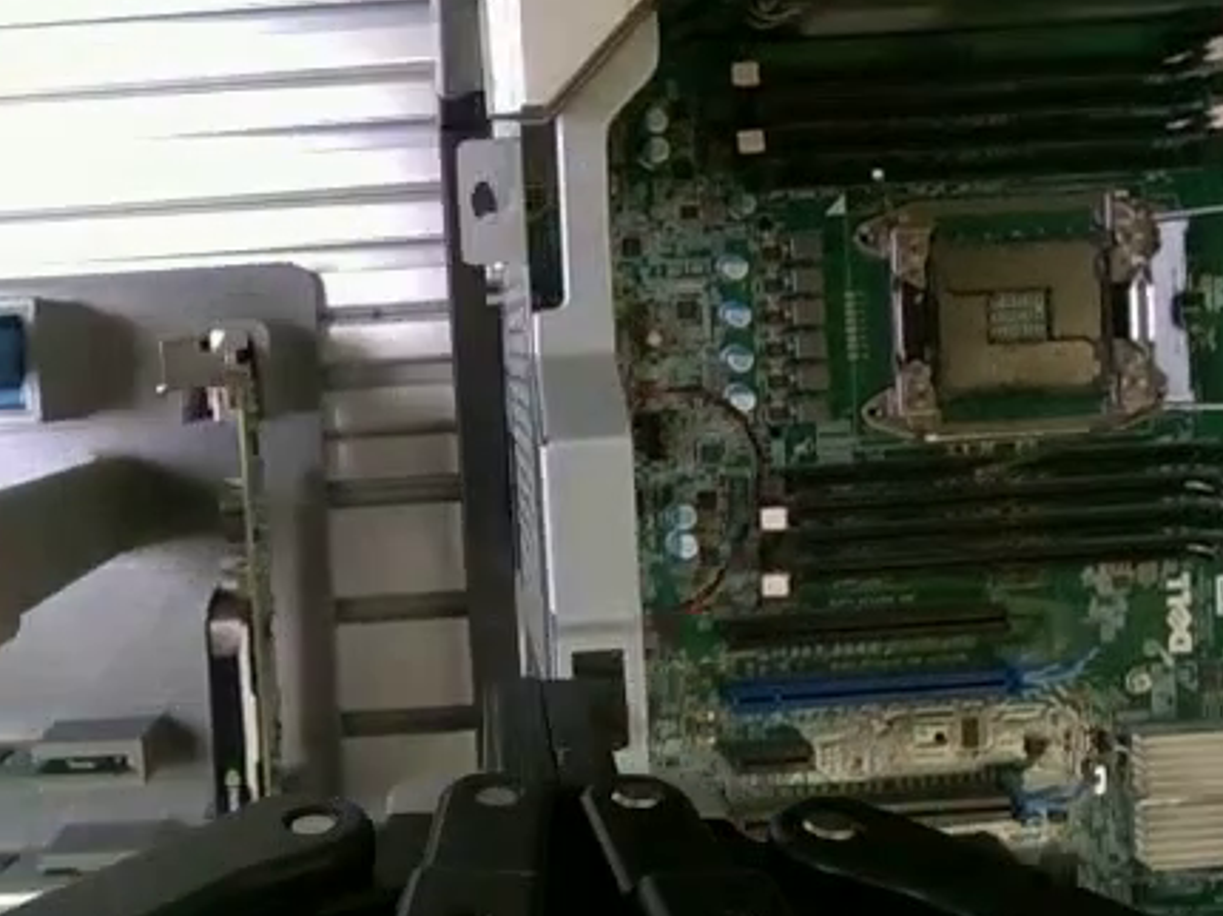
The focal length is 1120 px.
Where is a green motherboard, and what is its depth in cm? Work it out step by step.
Location: (994, 308)
Edge pixels: (986, 32), (986, 829)
Span in pixels = 829 − 32 = 797 px
True span ≈ 25.7 cm
Distance = focal length × true span / span in pixels = 1120 × 25.7 / 797 = 36.1 cm
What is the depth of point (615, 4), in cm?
20.7
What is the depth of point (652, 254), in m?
0.36
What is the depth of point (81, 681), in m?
0.37
